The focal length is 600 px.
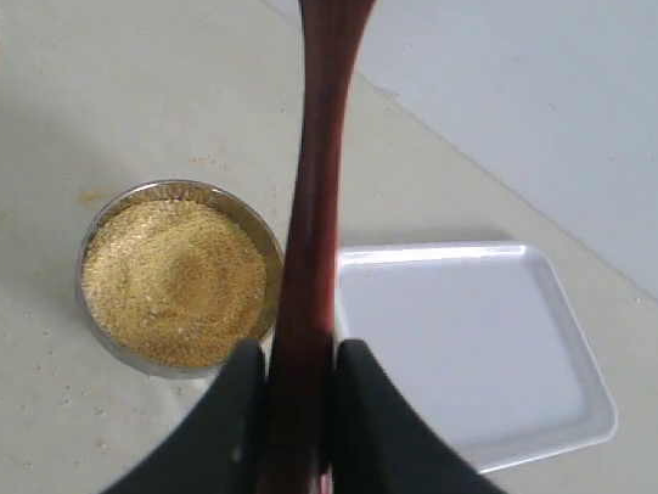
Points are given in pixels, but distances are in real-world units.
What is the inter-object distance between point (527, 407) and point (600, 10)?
0.339 meters

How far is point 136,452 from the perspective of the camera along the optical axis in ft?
1.279

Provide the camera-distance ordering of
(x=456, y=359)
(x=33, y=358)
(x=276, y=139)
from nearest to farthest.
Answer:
(x=33, y=358)
(x=456, y=359)
(x=276, y=139)

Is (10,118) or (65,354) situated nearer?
(65,354)

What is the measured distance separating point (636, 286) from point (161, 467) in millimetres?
703

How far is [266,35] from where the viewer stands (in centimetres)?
63.4

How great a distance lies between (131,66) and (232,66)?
0.101 meters

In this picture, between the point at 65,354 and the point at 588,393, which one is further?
the point at 588,393

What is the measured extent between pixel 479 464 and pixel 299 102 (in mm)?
369

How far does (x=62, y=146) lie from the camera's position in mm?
469

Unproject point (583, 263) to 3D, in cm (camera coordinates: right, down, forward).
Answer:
(27.3, 1.7, 66.4)

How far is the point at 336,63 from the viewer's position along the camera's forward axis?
0.114 meters

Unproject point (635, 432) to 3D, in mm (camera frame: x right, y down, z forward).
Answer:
(282, 170, 578)

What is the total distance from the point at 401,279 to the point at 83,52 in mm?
349

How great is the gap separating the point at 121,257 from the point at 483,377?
324 mm

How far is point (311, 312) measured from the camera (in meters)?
0.107

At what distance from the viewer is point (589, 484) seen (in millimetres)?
528

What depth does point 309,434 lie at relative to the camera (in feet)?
0.340

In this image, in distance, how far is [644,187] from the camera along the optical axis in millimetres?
592

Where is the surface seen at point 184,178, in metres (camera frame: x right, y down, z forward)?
(-0.123, -0.058, 0.503)

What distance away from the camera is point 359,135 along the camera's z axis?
2.026 feet

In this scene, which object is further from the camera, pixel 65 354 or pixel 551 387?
pixel 551 387

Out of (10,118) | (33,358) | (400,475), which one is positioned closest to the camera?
(400,475)
